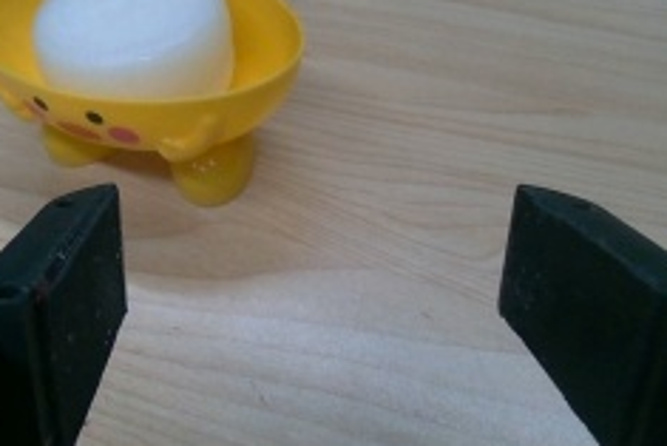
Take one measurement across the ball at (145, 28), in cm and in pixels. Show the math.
True size ≈ 6.4 cm
Edge pixels: (32, 28), (231, 28)
Size in pixels = 231 − 32 = 199 px
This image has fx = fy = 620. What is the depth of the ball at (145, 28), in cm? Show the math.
Depth = focal length × true size ÷ size in pixels = 620 × 6.4 ÷ 199 = 19.9 cm
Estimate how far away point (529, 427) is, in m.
0.166
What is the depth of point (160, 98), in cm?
19.0
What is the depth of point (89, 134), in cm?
20.2
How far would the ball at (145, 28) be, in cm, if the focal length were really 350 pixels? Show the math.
Depth = focal length × true size ÷ size in pixels = 350 × 6.4 ÷ 199 = 11.3 cm
